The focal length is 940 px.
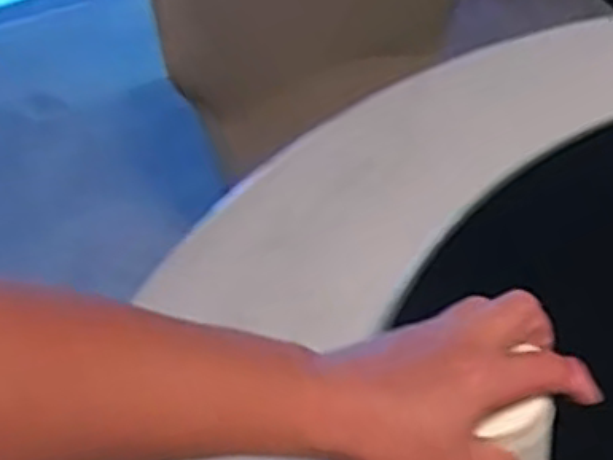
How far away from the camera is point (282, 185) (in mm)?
877

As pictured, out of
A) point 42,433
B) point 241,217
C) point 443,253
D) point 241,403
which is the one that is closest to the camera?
point 42,433

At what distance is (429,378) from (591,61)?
60.2 cm

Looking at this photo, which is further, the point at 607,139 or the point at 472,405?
the point at 607,139

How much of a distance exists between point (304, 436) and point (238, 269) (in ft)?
1.31

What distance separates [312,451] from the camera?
0.45 meters

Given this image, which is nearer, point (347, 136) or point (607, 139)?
point (607, 139)

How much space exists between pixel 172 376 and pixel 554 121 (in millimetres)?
554

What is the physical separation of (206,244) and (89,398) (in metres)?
0.46

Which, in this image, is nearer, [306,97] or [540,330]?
[540,330]

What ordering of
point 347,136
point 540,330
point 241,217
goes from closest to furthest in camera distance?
point 540,330 → point 241,217 → point 347,136

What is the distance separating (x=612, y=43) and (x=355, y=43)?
920 mm

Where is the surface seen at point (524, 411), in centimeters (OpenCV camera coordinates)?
(11.9, 9.9, 49.5)

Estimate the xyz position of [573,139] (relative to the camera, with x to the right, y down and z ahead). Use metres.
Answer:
(0.239, -0.082, 0.816)

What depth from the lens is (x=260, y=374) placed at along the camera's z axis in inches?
16.98

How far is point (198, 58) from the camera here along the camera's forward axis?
207.7cm

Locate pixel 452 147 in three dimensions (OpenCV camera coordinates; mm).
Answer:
(142, -80, 900)

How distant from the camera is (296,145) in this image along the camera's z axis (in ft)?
3.13

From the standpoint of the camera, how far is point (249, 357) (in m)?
0.43

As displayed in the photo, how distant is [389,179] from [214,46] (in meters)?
1.23

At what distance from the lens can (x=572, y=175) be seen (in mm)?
807

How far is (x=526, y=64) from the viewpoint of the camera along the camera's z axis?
974mm

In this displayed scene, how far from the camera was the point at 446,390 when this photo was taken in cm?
45.6
